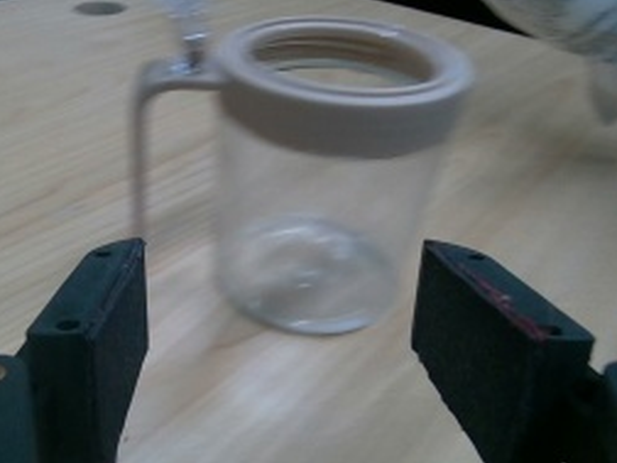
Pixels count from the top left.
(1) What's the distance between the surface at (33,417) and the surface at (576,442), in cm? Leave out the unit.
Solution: 7.0
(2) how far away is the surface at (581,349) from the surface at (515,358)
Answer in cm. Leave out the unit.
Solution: 0.8
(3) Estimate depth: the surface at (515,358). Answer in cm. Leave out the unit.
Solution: 7.9
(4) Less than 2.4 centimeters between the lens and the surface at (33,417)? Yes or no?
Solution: No
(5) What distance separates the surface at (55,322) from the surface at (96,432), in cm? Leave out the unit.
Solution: 1.7
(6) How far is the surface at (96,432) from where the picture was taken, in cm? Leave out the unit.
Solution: 7.0
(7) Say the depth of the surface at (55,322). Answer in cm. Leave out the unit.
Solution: 6.9
